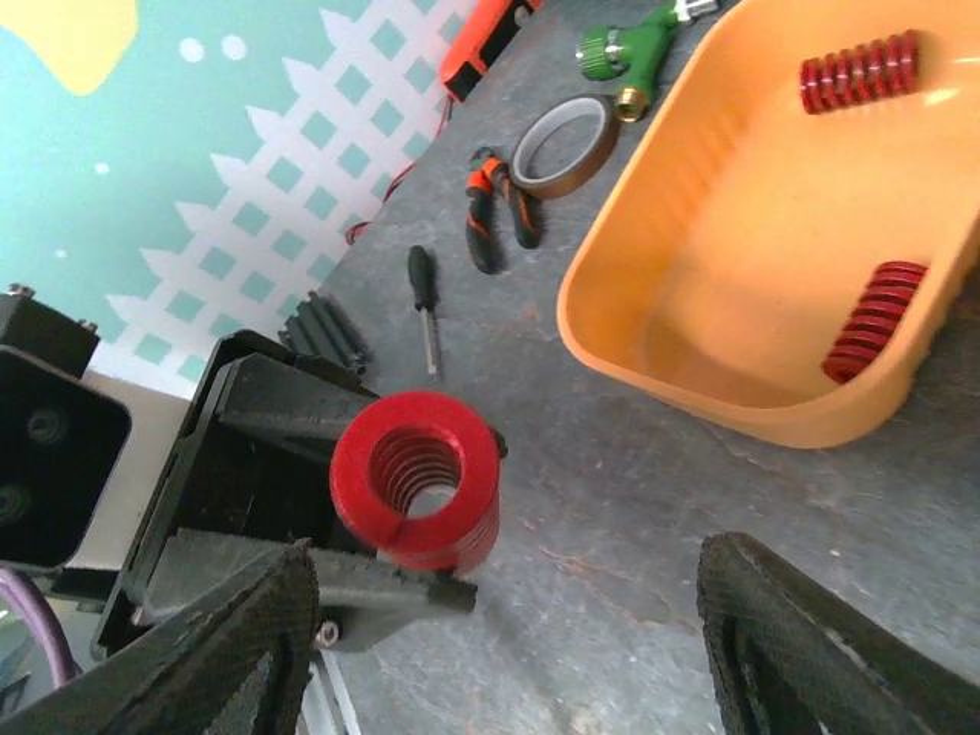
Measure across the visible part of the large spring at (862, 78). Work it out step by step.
Actual size ≈ 2.8 cm
Opposite edges: (854, 47), (869, 101)
Size in the image = sqrt((869 - 854)^2 + (101 - 47)^2) = 56 px
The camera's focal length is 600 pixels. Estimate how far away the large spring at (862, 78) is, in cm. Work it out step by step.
Distance from the camera = focal length * actual size / size in the image = 600 * 2.8 / 56 = 30.0 cm
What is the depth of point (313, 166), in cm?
63.4
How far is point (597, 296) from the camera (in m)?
0.320
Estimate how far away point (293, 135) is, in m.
0.610
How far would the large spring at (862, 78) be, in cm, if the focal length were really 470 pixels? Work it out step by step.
Distance from the camera = focal length * actual size / size in the image = 470 * 2.8 / 56 = 23.5 cm
